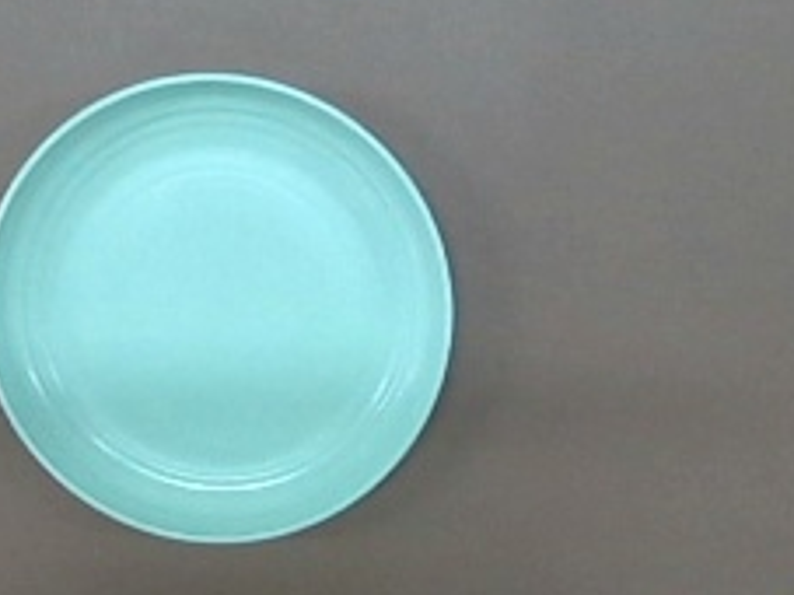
Check whether the green plate measures more than 20 inches from side to side.
(1) No (2) Yes
1
